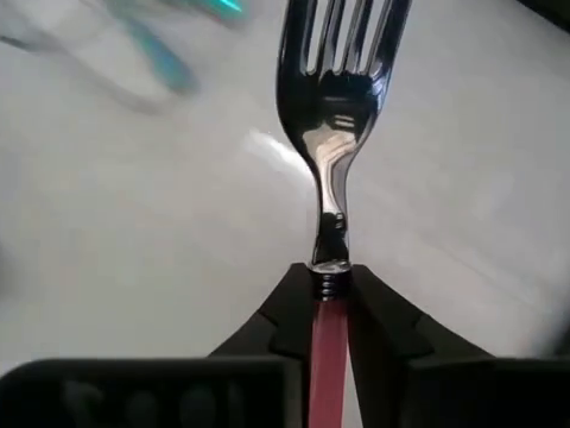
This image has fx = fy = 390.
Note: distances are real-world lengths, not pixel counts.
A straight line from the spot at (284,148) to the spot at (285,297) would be 16.4 cm long.
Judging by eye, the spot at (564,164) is 21.8 cm from the camera.
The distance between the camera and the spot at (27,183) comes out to 24.9 cm.
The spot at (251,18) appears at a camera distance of 24.8 cm.
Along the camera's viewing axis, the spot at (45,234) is 24.3 cm out.
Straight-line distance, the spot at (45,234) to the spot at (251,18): 18.9 cm.
